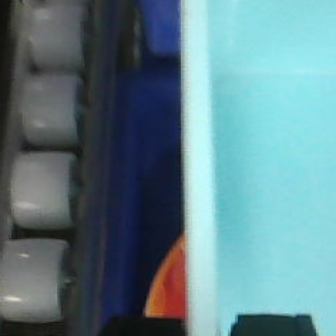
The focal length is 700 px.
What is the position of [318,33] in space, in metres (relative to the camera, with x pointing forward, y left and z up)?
(0.218, -0.047, 0.042)

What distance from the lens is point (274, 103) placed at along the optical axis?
0.23 m

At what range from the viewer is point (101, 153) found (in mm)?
305

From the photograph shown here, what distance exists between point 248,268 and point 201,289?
0.363ft

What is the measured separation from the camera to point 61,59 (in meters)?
0.31

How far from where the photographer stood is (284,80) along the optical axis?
0.750 feet

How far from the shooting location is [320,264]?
0.21 meters

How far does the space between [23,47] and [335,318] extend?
0.19 m

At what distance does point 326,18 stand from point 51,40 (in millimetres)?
141

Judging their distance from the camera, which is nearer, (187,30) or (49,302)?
(187,30)

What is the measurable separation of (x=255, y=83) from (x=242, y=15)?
0.03 m

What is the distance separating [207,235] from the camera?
0.350 feet

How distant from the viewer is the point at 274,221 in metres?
0.21

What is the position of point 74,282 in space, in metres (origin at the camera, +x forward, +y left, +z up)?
(0.272, 0.036, -0.044)

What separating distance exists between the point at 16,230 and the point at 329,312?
5.39 inches

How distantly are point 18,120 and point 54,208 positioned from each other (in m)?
0.05

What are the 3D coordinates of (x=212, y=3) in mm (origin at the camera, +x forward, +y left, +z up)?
(216, -14, 51)

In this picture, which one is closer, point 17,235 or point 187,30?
point 187,30

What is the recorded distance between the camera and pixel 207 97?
0.381 ft

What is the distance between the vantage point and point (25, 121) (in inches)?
11.78
